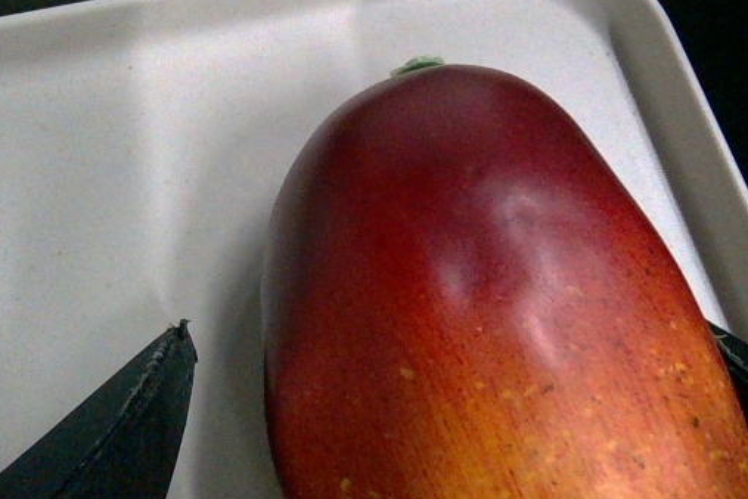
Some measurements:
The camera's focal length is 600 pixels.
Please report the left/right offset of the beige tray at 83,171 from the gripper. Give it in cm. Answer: left by 7.1 centimetres
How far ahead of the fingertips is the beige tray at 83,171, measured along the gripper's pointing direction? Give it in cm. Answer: 3.7 centimetres
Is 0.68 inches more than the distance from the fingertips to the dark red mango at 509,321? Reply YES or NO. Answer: NO
